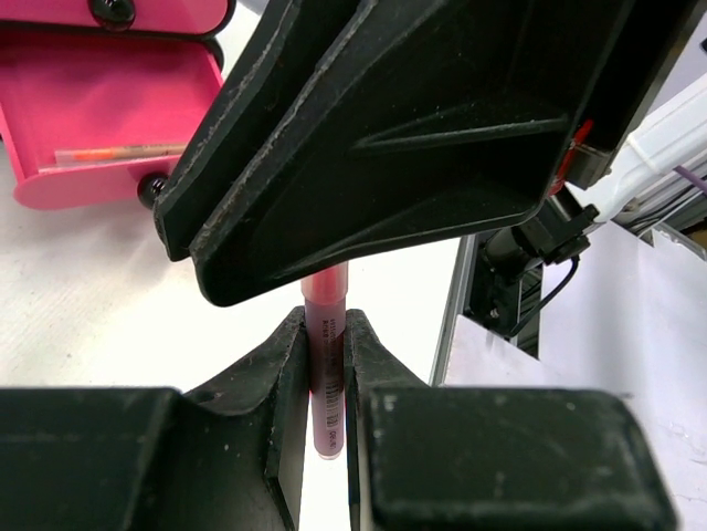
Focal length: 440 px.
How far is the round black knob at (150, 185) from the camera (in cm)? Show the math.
True size ~ 2.6 cm
Endpoints: (141, 203), (158, 173)
Size in the image = sqrt((158 - 141)**2 + (203 - 173)**2) = 34 px
Distance = focal length * true size / size in the image = 440 * 2.6 / 34 = 33.6 cm
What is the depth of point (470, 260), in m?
0.543
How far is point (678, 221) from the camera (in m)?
0.939
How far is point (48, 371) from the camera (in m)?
0.311
